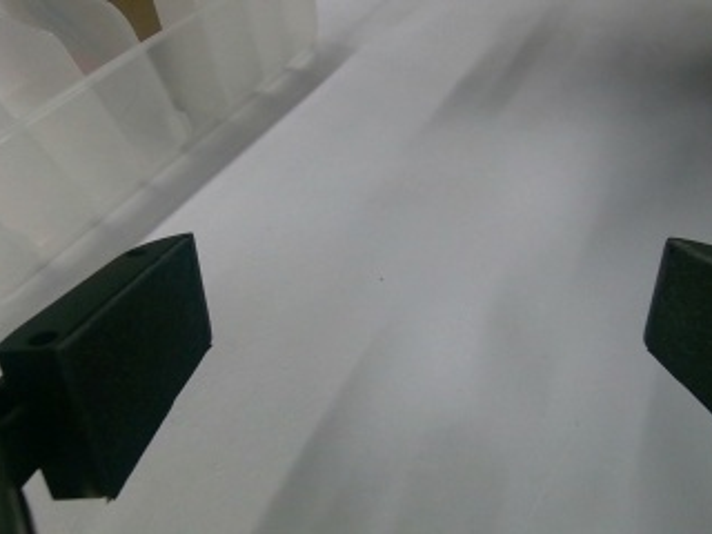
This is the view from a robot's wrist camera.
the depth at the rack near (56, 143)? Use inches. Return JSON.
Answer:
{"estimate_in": 6.6}
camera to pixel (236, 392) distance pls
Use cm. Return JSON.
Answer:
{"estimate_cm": 14.6}
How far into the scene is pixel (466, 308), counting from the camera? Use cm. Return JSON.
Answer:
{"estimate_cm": 15.4}
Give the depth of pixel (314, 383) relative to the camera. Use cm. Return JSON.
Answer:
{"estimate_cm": 14.5}
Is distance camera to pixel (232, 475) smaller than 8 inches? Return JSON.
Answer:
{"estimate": true}
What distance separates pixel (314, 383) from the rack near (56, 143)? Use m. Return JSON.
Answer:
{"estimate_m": 0.117}
